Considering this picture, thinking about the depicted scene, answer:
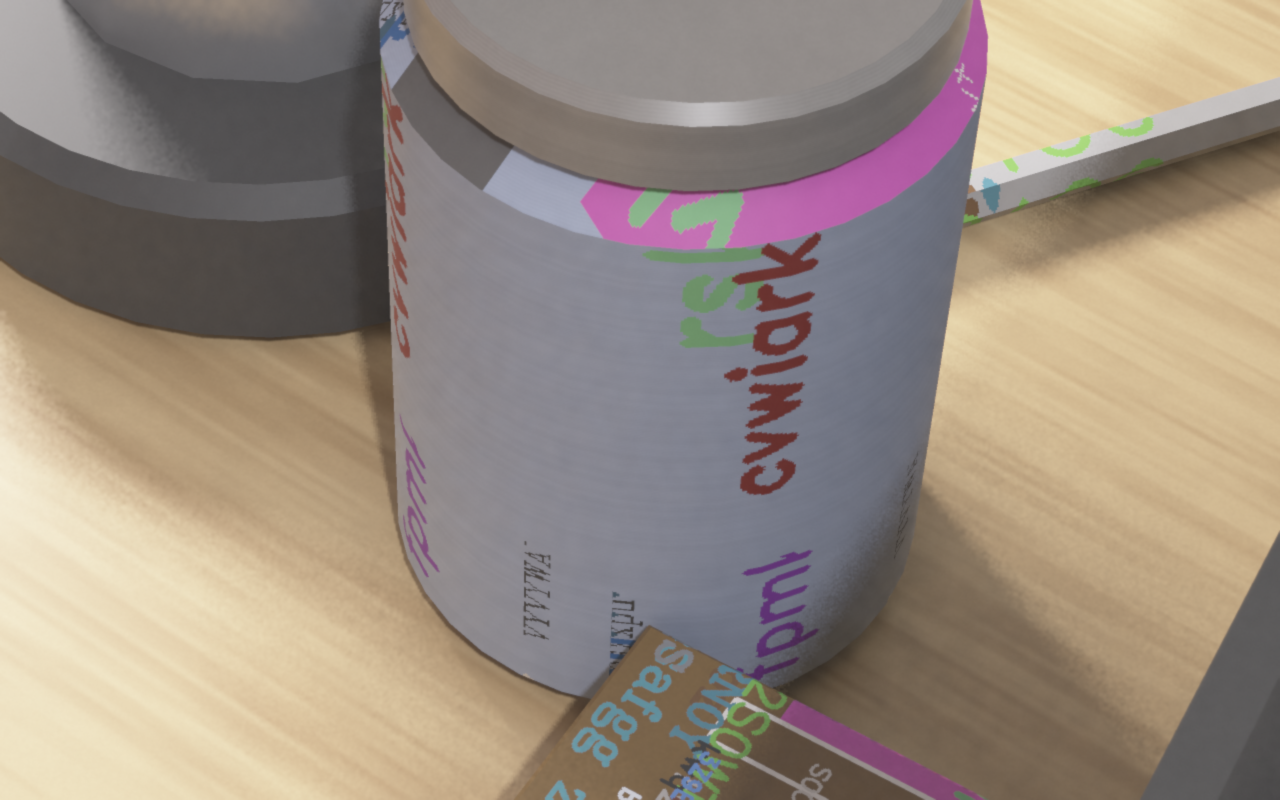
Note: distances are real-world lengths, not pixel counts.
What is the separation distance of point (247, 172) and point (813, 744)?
132 millimetres

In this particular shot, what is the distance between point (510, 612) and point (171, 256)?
0.087 m

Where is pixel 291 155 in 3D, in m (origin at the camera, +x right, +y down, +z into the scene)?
(-0.054, -0.038, 0.503)

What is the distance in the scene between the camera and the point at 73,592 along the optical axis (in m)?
0.490

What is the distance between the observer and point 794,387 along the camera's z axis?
42.3 centimetres

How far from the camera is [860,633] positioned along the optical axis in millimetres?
482

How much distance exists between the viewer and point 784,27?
1.298 feet

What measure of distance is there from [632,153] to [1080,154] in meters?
0.172

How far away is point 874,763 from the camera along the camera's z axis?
0.440 m

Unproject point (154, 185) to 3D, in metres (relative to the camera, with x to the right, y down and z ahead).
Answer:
(-0.075, -0.033, 0.500)

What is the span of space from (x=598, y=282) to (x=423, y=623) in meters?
0.100

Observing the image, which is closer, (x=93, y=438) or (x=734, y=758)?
(x=734, y=758)

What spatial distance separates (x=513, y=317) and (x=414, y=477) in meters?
0.058

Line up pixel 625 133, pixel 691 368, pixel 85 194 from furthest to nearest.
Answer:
1. pixel 85 194
2. pixel 691 368
3. pixel 625 133

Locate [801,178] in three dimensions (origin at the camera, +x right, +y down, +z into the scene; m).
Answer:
(0.020, -0.027, 0.400)

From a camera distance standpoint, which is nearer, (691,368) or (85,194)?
(691,368)

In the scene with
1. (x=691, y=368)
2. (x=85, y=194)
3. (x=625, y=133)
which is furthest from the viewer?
(x=85, y=194)

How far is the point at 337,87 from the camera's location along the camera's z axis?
1.684ft

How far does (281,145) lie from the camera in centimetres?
50.4

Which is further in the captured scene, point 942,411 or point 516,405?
point 942,411

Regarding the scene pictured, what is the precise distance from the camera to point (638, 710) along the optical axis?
444 millimetres

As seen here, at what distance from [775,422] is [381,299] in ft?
0.363

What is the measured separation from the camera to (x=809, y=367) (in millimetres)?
421
